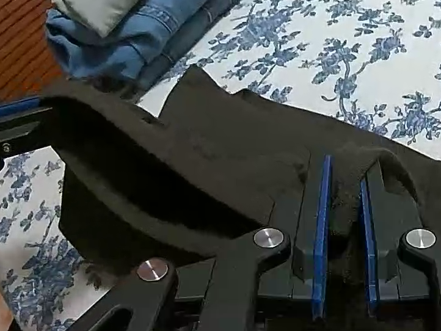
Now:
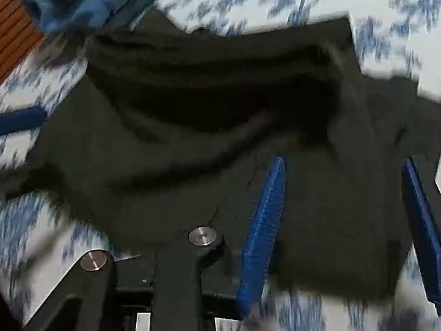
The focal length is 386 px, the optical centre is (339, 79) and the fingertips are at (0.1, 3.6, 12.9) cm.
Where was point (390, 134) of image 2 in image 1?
out of view
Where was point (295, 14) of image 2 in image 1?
[341, 83]
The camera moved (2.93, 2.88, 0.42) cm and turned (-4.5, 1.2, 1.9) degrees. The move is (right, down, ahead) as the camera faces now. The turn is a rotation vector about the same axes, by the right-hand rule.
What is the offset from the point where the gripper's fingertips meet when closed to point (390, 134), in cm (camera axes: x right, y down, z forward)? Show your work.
In image 1: out of view, so can't triangulate
Estimated depth ~ 18.3 cm
Right of the camera = (x - centre x) * depth / focal length = (390 - 339) * 18.3 / 386 = 2.4 cm
Down from the camera = (y - centre y) * depth / focal length = (134 - 79) * 18.3 / 386 = 2.6 cm
From the fingertips = (right, down, depth) - fingertips = (2.4, 2.6, 18.3) - (0.1, 3.6, 12.9) = (2.3, -1.0, 5.4) cm
Would the fingertips close on that exact spot? no
